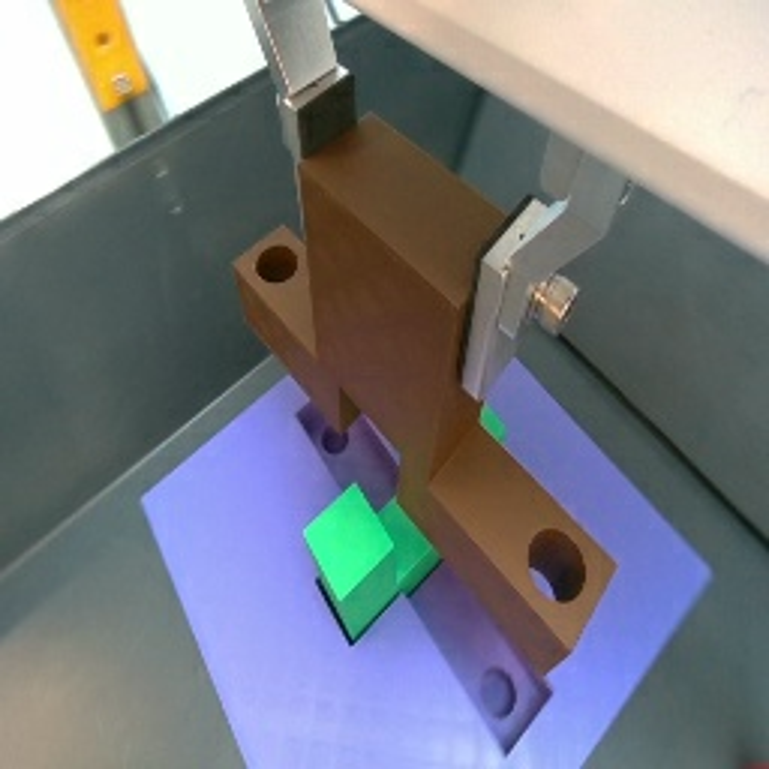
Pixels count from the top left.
Find the true width of the block at (352, 554). (Unit: cm) Answer in JSON. Answer: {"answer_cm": 3.3}
Guess the length of the block at (352, 554). (Unit: cm) Answer in JSON. Answer: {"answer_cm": 5.3}
What is the distance between the camera and the block at (352, 554) in cm? Answer in JSON. Answer: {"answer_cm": 20.5}
